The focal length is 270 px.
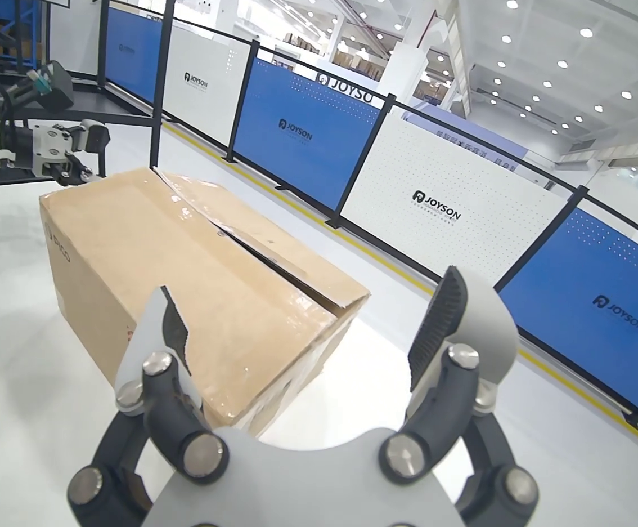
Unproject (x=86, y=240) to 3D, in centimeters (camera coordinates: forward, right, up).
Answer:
(23.1, -20.5, 1.9)

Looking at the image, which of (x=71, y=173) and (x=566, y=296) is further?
(x=566, y=296)

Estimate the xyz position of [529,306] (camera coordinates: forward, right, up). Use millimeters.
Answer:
(2106, 1674, -353)

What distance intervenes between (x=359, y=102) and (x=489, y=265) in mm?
1745

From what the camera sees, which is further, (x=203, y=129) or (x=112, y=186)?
(x=203, y=129)

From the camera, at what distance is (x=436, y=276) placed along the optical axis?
7.856 feet

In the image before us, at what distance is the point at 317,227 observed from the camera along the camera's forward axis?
2.39 meters

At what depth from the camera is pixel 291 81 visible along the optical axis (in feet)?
7.98

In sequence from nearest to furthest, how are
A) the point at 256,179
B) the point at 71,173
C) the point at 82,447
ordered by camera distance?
the point at 82,447
the point at 71,173
the point at 256,179

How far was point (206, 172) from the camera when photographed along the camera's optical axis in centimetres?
237.7

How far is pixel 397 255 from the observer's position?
2508 mm

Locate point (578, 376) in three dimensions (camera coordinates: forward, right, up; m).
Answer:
(2.071, 2.083, -0.922)

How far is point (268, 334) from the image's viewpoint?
215 mm

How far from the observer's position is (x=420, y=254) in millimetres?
2409

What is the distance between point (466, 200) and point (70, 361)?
93.94 inches

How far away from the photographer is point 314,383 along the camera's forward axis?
0.40m

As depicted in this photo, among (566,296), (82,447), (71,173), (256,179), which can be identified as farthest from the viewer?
(256,179)

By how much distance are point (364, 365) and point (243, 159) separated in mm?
2958

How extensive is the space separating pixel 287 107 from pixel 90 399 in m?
2.79

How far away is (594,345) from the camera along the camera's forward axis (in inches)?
76.92

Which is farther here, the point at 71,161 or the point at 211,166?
the point at 211,166

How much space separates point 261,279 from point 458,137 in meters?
2.35

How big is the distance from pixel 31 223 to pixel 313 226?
2.02 metres
